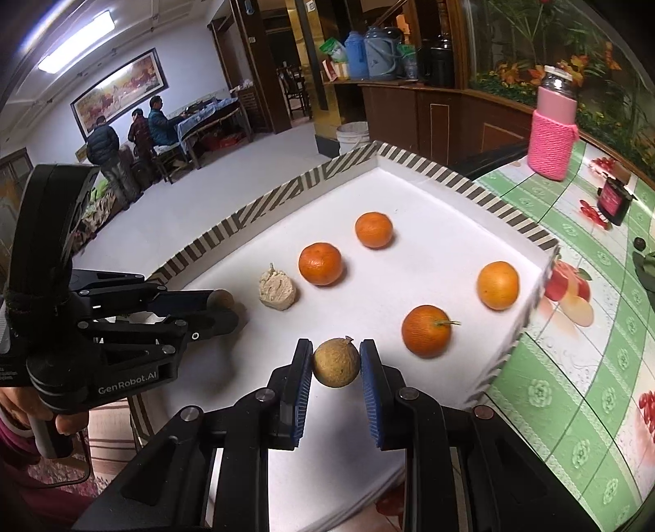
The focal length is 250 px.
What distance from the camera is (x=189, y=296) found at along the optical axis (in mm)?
162

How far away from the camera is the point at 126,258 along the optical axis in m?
1.802

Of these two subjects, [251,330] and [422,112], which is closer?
[251,330]

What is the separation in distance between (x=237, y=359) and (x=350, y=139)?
1.787 m

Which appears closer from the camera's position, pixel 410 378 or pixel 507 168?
pixel 410 378

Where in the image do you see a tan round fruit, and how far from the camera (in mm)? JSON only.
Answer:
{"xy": [337, 362], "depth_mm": 108}

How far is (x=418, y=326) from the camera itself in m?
0.136

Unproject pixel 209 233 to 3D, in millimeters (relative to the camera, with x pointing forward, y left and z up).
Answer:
(195, 107, 42)

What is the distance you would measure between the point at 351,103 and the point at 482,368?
204.3 cm

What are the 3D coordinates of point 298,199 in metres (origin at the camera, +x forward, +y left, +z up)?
(0.239, 0.035, 0.082)

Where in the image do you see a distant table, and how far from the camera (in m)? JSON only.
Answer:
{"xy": [206, 116], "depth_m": 2.434}

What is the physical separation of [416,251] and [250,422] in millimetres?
178

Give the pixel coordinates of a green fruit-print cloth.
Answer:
(573, 368)

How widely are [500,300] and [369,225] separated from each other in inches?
4.46

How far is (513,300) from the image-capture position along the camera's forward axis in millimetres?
142

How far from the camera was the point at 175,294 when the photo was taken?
0.501ft

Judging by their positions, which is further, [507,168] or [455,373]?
[507,168]

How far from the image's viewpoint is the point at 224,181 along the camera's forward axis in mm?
2263

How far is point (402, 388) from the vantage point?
0.080 metres

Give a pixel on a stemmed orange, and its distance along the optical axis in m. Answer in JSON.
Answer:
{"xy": [427, 330], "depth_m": 0.133}

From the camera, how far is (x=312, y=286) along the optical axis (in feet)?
0.632
